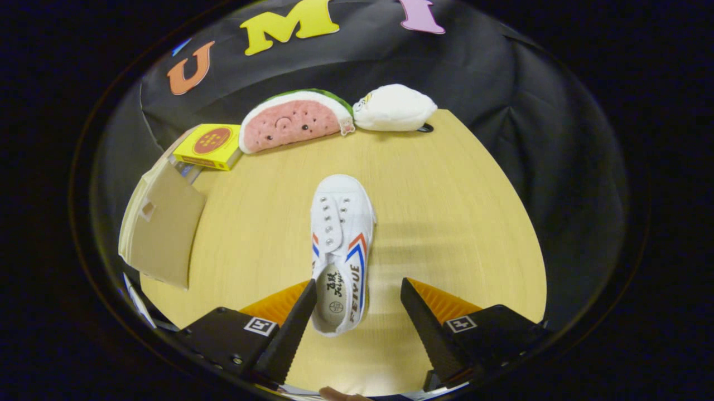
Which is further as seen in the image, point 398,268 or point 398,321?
point 398,268

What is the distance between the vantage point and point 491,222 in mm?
225

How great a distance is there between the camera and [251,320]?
0.06 metres

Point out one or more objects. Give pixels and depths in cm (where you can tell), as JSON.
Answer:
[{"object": "small yellow box", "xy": [208, 145]}, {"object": "tan cardboard-looking storage box", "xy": [162, 228]}, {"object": "white plush", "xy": [394, 107], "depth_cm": 31.7}, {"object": "watermelon slice plush", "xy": [293, 120], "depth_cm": 33.4}, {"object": "white shoe", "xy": [339, 250], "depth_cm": 17.3}]

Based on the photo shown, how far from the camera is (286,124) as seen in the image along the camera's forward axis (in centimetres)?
33.7

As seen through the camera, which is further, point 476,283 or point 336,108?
point 336,108

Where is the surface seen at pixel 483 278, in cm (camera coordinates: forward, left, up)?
(17.1, -15.6, -11.1)

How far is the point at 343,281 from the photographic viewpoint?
6.06 inches

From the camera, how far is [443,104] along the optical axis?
0.57 m

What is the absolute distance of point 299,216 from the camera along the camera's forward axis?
266 mm

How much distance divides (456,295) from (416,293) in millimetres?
102

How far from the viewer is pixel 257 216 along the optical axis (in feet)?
0.89

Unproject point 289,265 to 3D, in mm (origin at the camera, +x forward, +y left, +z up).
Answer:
(211, 96, -95)

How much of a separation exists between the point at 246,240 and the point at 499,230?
39.9cm

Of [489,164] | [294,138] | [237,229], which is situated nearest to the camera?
[237,229]

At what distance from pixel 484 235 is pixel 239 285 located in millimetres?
367

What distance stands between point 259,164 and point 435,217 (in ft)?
1.33

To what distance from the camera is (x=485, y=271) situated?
0.18 m
